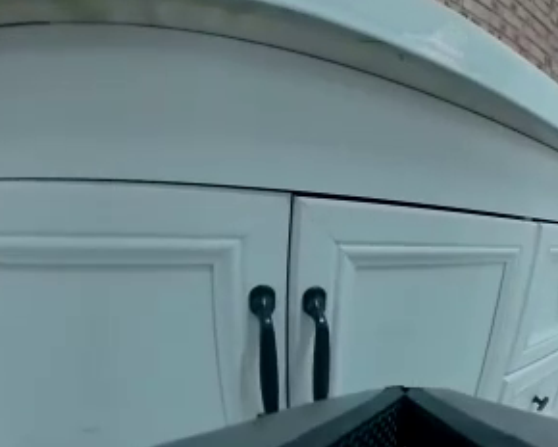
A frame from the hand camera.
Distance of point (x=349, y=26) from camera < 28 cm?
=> yes
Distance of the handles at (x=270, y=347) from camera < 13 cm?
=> no
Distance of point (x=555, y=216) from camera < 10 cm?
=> no
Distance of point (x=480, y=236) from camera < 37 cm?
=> yes
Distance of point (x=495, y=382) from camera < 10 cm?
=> no
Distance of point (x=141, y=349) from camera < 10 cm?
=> no
